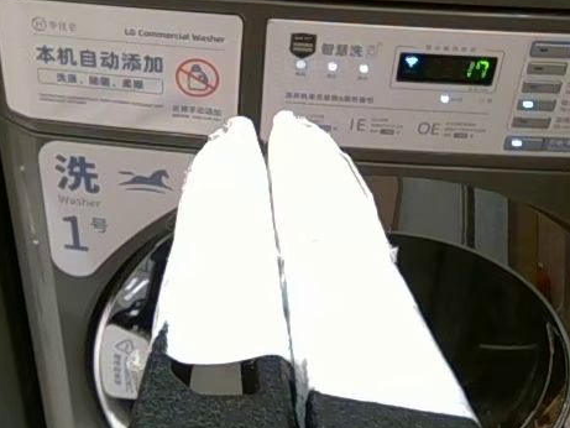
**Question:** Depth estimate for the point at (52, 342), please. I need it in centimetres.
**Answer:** 81.1

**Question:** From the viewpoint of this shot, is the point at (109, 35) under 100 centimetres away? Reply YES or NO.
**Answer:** YES

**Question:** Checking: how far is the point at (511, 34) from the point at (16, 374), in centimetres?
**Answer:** 64.3

